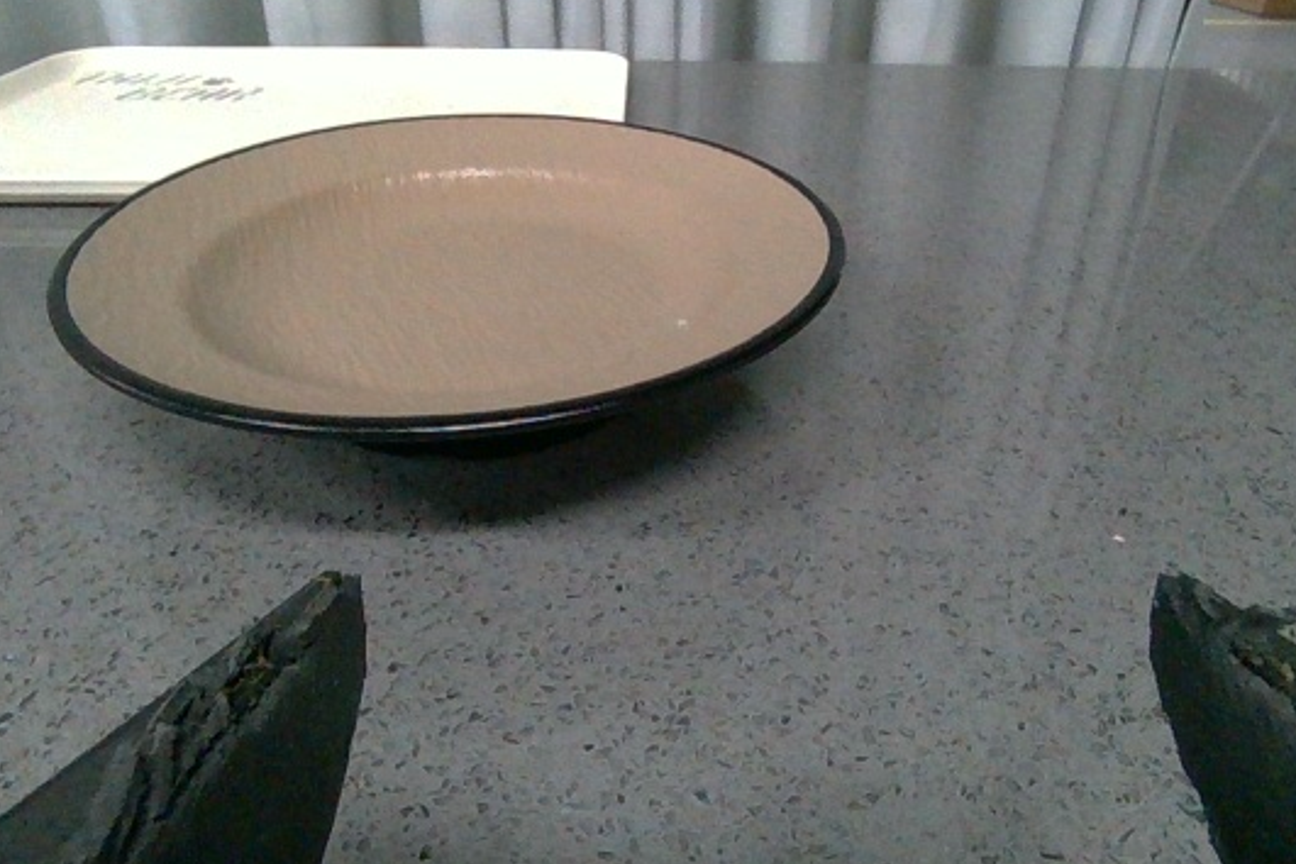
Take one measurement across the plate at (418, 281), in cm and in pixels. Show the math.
Real size: about 20.7 cm
Edge pixels: (49, 303), (844, 257)
Apparent size = sqrt((844 - 49)^2 + (303 - 257)^2) = 796 px
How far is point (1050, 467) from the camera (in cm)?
27.3
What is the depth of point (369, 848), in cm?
17.0
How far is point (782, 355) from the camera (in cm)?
32.6
